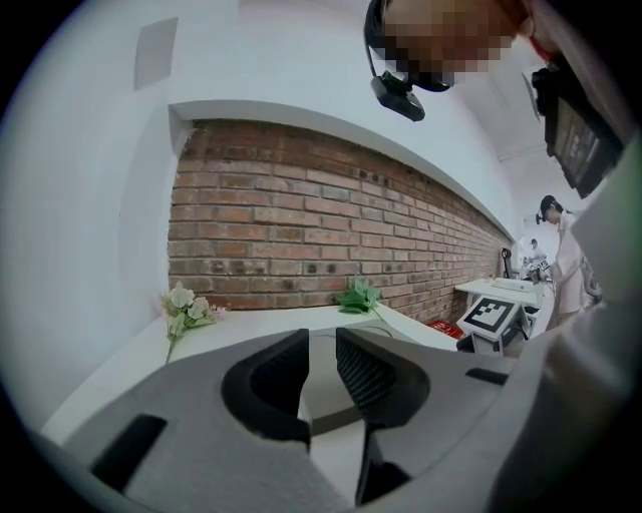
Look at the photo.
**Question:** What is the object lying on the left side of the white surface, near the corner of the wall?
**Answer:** A sprig of pale flowers

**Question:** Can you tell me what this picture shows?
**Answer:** A fisheye view over a gripper's black-tipped jaws shows a white surface with flowers and green leaves in front of a brick wall, with one person leaning in at the top and another in the background on the right.

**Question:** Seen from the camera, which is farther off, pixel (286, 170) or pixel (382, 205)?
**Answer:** pixel (382, 205)

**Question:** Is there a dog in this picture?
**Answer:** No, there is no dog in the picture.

